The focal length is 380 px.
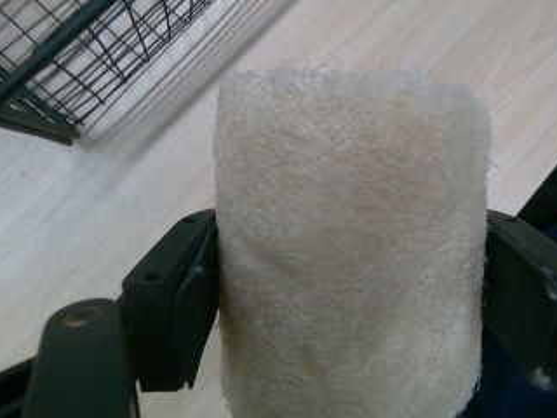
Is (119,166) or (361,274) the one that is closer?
(361,274)

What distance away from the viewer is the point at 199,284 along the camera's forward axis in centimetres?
8.0

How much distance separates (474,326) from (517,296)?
11 millimetres

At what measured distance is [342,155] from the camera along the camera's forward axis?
6.6 cm

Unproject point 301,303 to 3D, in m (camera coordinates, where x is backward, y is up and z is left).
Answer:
(-0.073, -0.018, -0.005)

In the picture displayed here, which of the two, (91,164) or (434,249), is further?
(91,164)

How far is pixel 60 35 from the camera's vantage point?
97 mm

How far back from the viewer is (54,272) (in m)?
0.179

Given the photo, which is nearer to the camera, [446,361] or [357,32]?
[446,361]

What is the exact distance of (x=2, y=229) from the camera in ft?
0.569

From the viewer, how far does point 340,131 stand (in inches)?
2.59

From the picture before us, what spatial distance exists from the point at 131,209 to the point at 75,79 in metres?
0.061

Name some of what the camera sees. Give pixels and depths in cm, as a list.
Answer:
- pale loofah block [350,253]: 7.0 cm

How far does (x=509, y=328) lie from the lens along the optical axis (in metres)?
0.077

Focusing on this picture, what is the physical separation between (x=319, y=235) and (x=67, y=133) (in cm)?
12.6

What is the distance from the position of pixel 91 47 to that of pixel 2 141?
5.5cm

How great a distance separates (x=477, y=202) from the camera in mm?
75

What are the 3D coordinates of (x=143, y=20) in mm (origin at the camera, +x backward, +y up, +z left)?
(-172, 84, 59)
